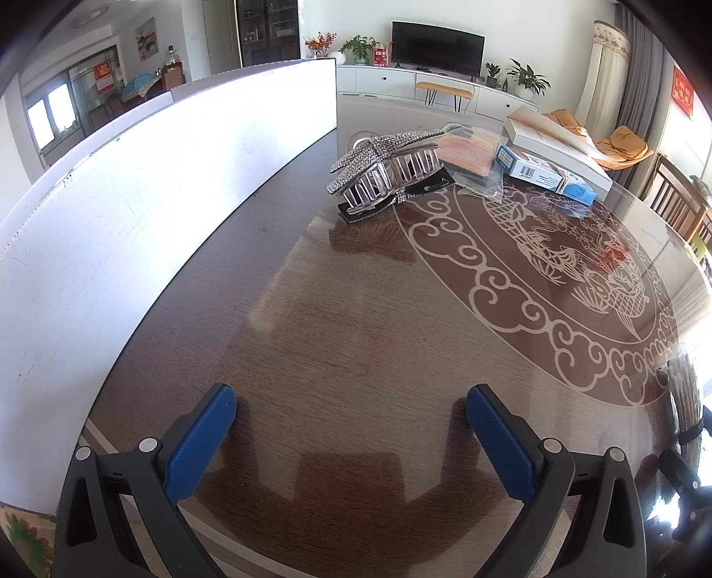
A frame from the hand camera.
### Is it the spot at pixel column 515, row 321 or the spot at pixel column 473, row 181 that's farther from the camera?
The spot at pixel column 473, row 181

### How far are the spot at pixel column 343, row 493 and the spot at pixel column 473, row 181 from each other?
257 mm

### how far away is the spot at pixel column 545, row 353 from the camera in this shot
124 mm

